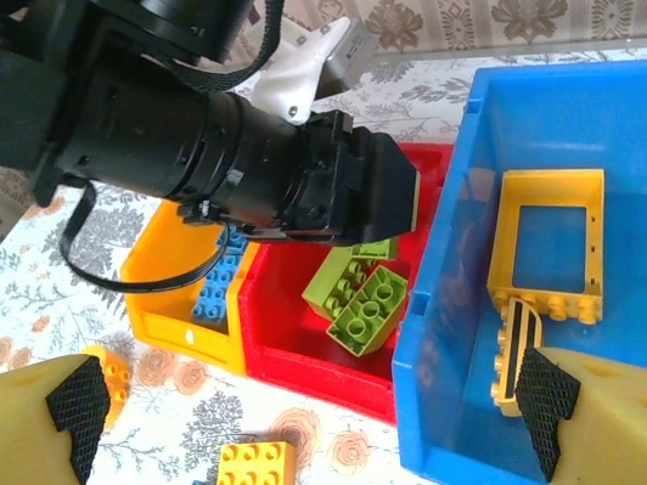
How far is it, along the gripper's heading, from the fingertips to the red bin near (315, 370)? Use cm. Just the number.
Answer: 15.8
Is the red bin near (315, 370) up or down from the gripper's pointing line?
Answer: down
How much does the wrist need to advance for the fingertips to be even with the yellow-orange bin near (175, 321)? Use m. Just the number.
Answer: 0.225
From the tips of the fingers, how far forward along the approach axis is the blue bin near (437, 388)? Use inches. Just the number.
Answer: 4.3
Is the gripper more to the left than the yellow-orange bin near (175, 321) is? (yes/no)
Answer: No.
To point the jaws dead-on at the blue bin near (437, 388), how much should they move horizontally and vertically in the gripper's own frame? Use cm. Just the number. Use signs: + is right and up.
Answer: (+6.7, -12.3)
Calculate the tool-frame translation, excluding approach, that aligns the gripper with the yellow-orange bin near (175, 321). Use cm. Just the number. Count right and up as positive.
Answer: (-10.2, -17.7)
